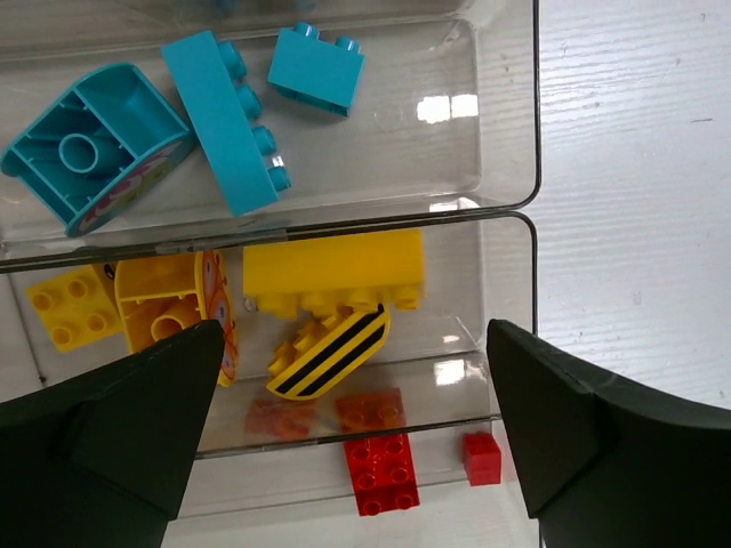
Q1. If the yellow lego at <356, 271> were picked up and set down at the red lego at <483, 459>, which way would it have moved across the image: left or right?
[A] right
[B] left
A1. [A]

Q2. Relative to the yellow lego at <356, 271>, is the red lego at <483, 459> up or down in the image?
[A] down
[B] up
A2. [A]

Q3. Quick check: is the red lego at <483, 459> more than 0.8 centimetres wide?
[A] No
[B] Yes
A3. [B]

